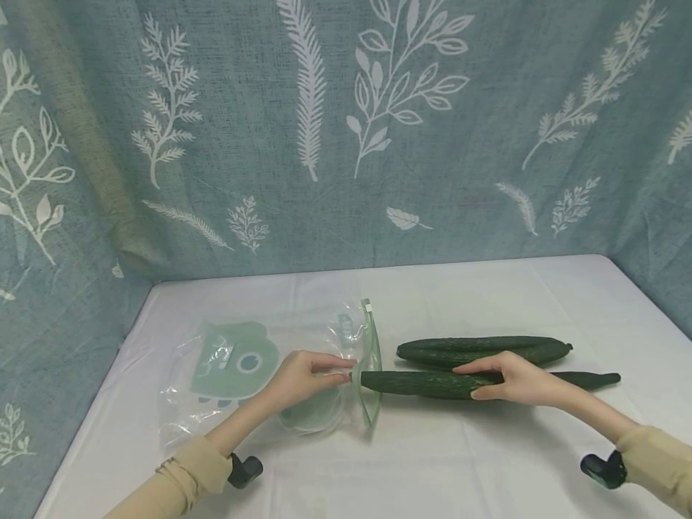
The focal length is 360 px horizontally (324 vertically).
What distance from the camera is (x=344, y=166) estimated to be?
0.59 m

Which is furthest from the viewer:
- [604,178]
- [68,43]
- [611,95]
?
[604,178]

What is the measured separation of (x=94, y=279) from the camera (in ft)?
1.71

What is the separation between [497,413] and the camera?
20.76 inches

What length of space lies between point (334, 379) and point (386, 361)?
0.14 meters

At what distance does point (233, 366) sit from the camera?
0.60 meters

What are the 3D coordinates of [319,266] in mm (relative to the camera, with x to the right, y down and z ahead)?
(-57, 16, 768)

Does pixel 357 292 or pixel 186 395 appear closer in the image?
pixel 186 395

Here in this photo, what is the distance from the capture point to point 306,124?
52.4 centimetres

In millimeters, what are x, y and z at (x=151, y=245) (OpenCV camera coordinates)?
(-366, -29, 667)

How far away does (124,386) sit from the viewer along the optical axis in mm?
567

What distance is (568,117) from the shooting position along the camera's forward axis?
21.94 inches

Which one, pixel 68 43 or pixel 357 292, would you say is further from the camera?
pixel 357 292

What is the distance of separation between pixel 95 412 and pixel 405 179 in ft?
2.11

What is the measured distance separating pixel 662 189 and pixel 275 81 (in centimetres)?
70.0

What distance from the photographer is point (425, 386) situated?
0.50 m

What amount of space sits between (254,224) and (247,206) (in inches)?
1.85

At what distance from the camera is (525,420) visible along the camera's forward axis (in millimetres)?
517

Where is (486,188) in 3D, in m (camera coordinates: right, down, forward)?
(0.252, -0.142, 0.644)

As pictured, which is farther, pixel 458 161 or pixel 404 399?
pixel 458 161

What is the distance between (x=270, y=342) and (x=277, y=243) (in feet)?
0.70

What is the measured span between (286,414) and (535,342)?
41.7 cm

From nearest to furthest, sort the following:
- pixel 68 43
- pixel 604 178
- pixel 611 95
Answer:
pixel 68 43 < pixel 611 95 < pixel 604 178
